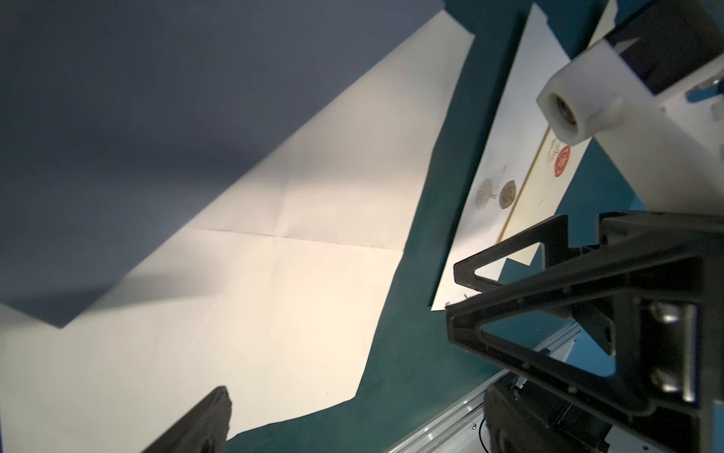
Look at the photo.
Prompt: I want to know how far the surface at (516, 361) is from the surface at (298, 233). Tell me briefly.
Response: Estimated: 11.8 centimeters.

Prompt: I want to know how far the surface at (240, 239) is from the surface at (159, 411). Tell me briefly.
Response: Estimated: 9.7 centimeters.

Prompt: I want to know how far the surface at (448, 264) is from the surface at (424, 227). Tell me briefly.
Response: Estimated: 5.4 centimeters.

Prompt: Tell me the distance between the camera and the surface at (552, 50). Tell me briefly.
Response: 20.3 centimeters, roughly.

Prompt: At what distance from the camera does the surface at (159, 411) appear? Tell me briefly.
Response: The surface at (159, 411) sits about 13.3 centimeters away.

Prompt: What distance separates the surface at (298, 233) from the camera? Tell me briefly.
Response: Roughly 14.0 centimeters from the viewpoint.

